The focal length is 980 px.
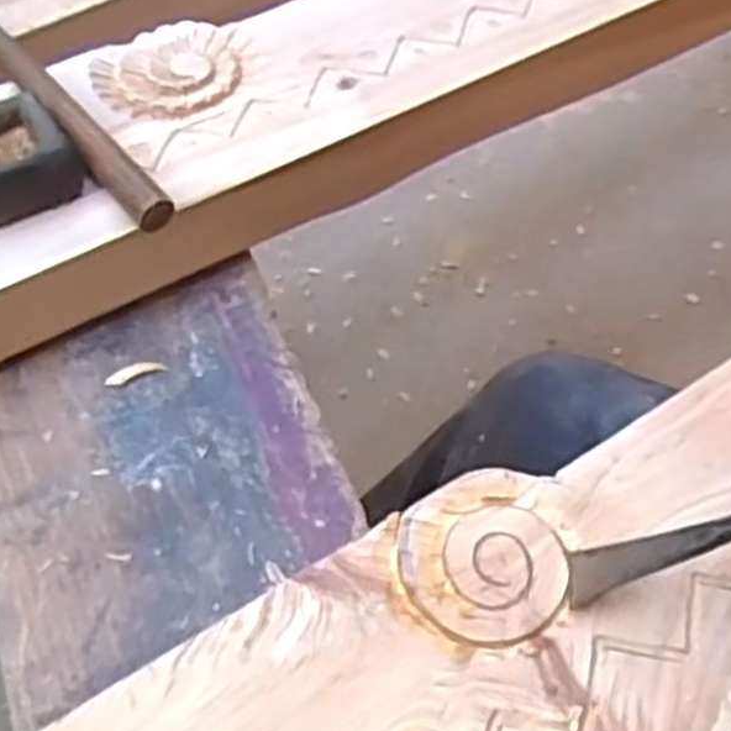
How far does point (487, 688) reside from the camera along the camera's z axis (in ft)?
1.03

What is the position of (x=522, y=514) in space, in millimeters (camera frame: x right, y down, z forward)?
(56, 53, 349)

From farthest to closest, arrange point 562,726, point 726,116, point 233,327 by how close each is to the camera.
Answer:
point 726,116 → point 233,327 → point 562,726

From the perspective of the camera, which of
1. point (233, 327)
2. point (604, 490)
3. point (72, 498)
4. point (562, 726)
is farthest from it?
point (233, 327)

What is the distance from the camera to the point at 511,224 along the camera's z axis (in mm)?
1238

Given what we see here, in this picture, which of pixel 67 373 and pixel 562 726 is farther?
pixel 67 373

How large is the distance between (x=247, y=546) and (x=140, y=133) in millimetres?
198

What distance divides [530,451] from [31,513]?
24.8 centimetres

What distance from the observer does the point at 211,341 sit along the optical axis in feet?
1.49

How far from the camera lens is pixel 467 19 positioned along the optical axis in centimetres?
51.2

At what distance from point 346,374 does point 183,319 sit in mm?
649

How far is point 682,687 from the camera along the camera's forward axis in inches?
12.58

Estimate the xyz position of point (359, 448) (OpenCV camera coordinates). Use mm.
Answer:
(-6, 89, 1048)

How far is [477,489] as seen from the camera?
352 millimetres

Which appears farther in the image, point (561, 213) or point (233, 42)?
point (561, 213)

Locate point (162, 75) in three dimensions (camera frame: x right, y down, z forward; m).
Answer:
(-0.101, -0.144, 0.480)

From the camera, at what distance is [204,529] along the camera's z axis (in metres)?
0.40

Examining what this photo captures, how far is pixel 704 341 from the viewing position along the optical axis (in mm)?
1158

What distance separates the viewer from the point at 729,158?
1341 millimetres

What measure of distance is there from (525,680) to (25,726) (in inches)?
7.06

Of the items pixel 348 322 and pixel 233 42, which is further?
pixel 348 322

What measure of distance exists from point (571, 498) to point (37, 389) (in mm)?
236

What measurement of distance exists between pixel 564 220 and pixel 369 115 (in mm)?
827
